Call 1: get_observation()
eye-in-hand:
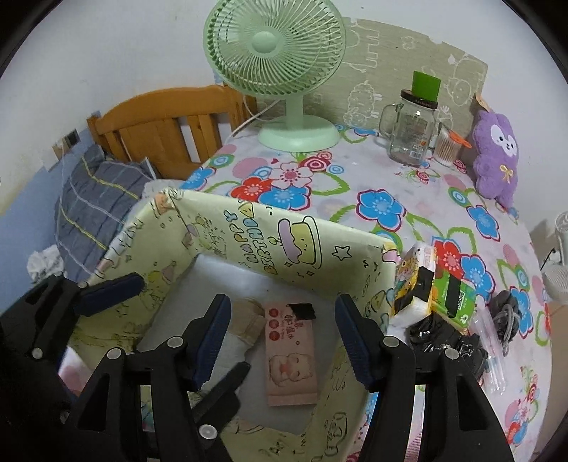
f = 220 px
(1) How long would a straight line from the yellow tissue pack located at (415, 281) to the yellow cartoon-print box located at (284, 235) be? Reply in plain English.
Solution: About 11.8 cm, straight-line.
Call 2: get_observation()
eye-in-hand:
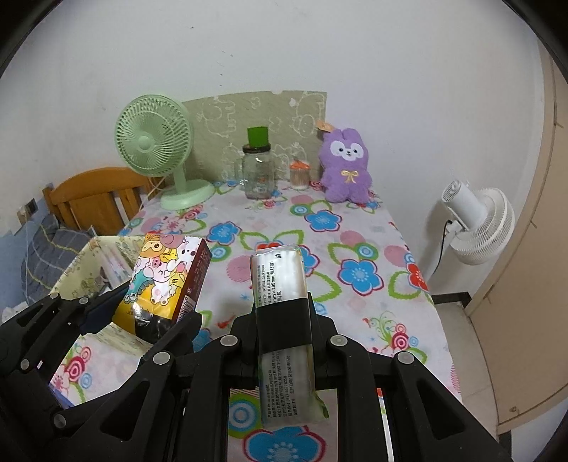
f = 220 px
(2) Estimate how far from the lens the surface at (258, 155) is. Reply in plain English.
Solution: 49.9 cm.
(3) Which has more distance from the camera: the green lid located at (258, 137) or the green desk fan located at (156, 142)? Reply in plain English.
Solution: It would be the green lid.
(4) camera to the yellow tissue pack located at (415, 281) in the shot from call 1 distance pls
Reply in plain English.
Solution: 15.9 cm.
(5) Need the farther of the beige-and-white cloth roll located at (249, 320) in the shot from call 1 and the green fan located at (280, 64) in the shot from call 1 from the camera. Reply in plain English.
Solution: The green fan is the farther one.
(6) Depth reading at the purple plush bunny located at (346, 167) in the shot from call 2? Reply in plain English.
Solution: Around 51.4 cm.
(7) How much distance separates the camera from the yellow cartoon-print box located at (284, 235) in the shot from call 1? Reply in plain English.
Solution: About 15.4 cm.
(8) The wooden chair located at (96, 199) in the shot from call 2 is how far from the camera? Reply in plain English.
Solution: Estimated at 70.4 cm.
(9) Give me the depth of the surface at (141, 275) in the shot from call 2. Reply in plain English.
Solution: Somewhere near 11.5 cm.
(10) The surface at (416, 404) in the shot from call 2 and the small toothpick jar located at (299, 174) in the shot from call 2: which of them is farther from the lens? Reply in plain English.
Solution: Looks like the small toothpick jar located at (299, 174) in the shot from call 2.
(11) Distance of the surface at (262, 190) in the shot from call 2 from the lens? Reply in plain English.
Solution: About 54.9 cm.
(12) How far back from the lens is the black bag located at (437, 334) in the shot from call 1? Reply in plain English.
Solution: 14.7 cm from the camera.
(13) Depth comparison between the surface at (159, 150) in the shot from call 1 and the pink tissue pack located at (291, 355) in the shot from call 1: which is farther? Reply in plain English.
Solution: The surface at (159, 150) in the shot from call 1 is the farther one.
